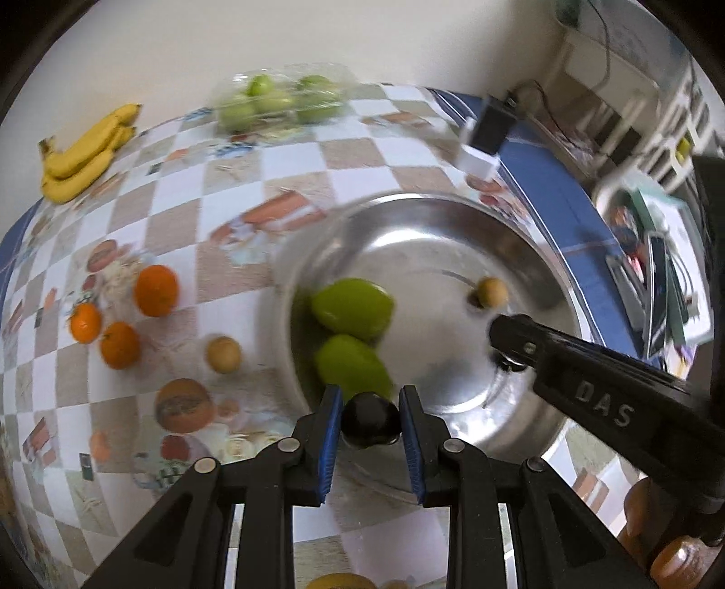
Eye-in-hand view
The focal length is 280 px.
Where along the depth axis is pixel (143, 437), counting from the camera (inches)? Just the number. 5.7
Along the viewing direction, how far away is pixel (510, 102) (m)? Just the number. 0.198
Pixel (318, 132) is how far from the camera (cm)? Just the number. 28.0
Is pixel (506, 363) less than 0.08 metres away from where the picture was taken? no
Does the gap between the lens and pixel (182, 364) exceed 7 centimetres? yes
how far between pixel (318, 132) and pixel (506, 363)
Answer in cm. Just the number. 32.0
